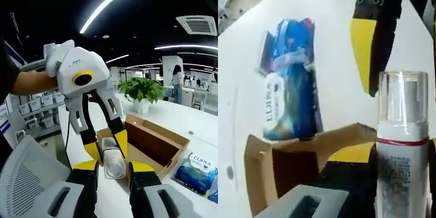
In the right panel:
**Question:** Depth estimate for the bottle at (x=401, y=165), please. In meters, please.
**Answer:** 0.097 meters.

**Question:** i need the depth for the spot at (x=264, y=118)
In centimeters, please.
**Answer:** Around 35.6 centimeters.

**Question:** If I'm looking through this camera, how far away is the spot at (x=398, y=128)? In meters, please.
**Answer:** About 0.099 meters.

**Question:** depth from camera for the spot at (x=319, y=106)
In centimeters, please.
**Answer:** Roughly 37.4 centimeters.

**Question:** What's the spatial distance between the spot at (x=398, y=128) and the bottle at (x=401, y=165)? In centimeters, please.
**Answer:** ~2.2 centimeters

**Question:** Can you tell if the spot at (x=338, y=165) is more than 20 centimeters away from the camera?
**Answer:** No

